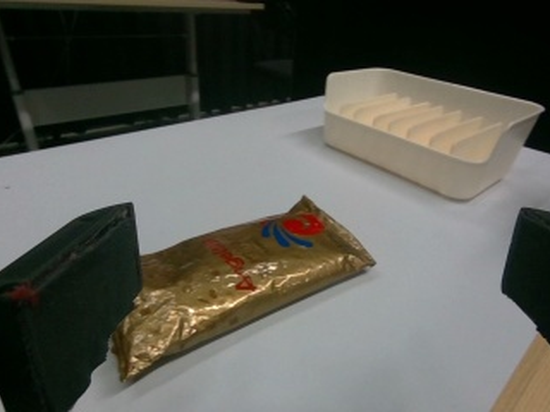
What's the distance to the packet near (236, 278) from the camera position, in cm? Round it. 24 cm.
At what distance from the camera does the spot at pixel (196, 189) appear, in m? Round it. 0.39 m.
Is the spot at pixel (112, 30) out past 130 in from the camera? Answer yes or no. No.
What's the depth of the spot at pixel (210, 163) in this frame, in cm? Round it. 45 cm.
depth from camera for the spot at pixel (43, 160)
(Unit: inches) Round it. 17 in.
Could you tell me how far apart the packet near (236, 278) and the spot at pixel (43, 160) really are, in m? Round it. 0.32 m.
